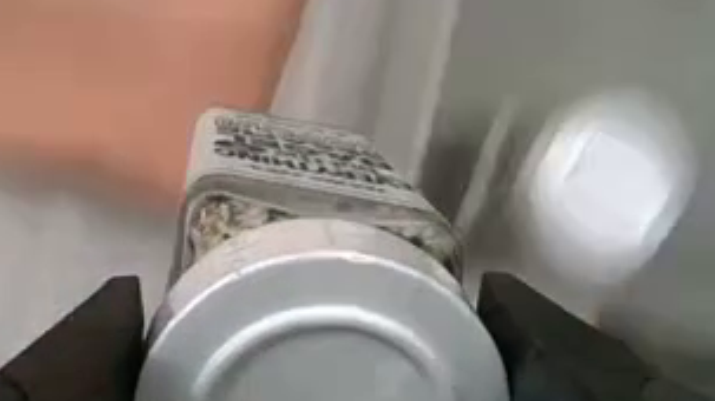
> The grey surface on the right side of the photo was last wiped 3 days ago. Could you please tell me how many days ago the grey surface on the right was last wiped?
It was last wiped 3 days ago.
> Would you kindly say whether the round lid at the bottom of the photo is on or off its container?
The lid is on its container.
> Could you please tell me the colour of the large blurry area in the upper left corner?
Orange-pink
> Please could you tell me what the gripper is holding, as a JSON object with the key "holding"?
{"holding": "jar"}
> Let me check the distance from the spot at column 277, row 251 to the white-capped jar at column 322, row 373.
0.6 inches
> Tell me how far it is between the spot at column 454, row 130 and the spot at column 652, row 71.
3.7 inches
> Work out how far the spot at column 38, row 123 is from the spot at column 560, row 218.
8.5 inches
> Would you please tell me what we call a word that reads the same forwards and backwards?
A word that reads the same forwards and backwards is called a palindrome.
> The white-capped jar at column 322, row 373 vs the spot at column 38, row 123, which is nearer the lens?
the white-capped jar at column 322, row 373
